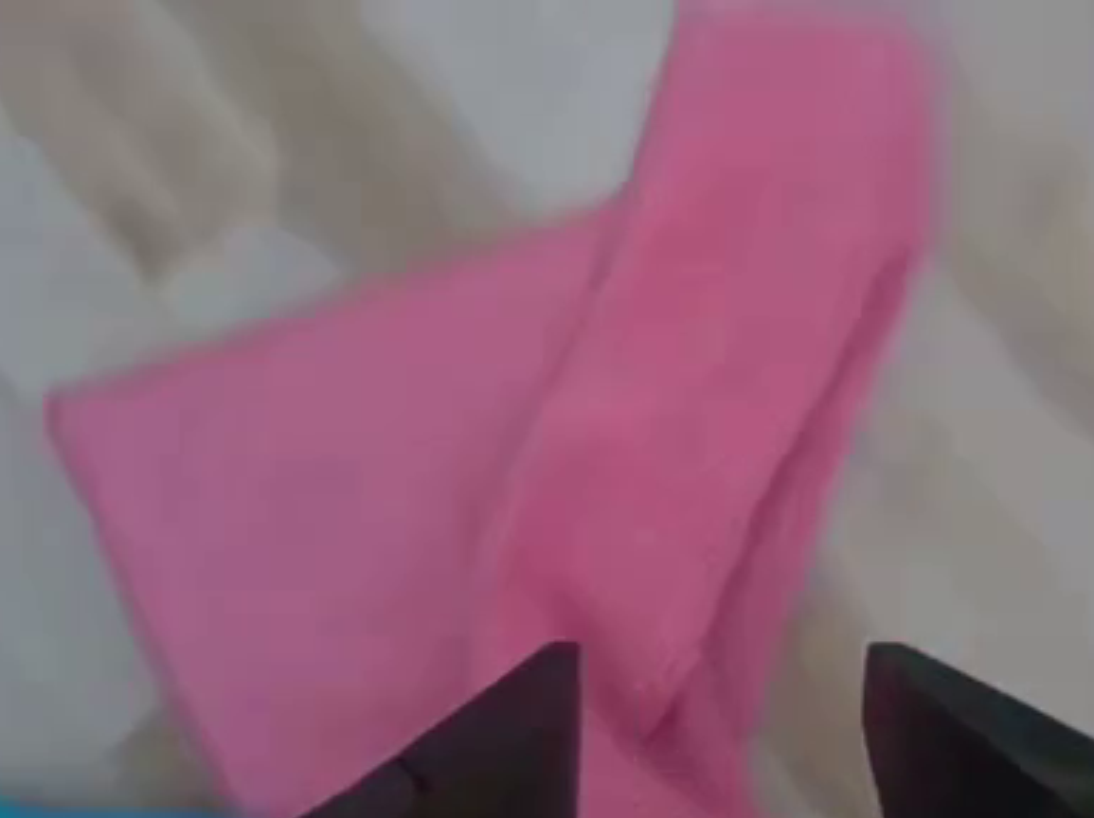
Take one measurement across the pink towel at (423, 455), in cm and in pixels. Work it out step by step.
Real span ≈ 17.6 cm
Edges: (100, 383), (808, 541)
Span in the image = √((808 - 100)² + (541 - 383)²) = 725 px
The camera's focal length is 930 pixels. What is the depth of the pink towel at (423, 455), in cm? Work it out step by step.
Distance from the camera = focal length · real span / span in the image = 930 · 17.6 / 725 = 22.6 cm
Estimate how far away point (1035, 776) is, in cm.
7.0
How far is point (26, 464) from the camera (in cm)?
22.5
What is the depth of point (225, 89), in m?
0.219
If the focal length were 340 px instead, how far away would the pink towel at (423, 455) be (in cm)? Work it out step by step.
Distance from the camera = focal length · real span / span in the image = 340 · 17.6 / 725 = 8.3 cm
